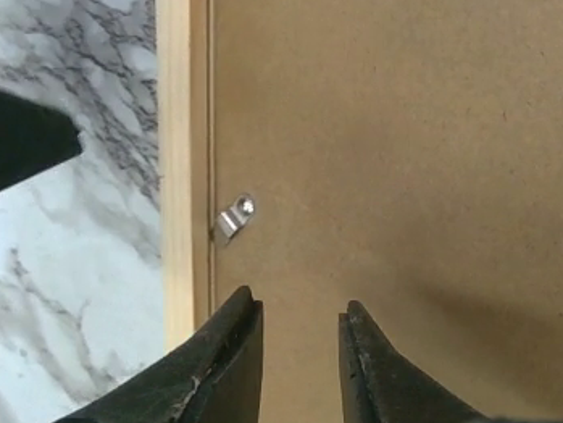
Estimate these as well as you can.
the plain brown backing board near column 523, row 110 forward offset from fingertips along the tool axis = 1.3 inches
L/R of the plain brown backing board w.r.t. gripper = Right
